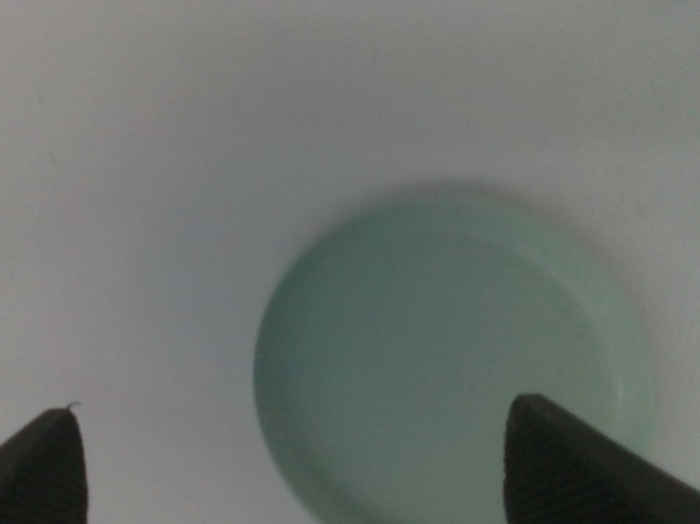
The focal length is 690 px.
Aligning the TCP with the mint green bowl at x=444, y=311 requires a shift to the right.
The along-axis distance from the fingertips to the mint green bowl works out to 22cm.
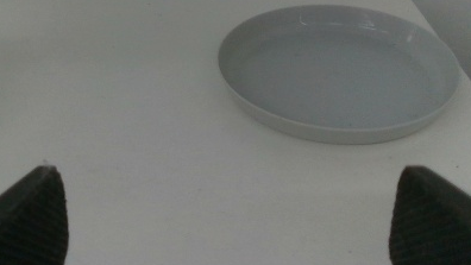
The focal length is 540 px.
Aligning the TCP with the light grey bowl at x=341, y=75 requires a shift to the right.
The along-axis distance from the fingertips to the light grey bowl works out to 30cm.
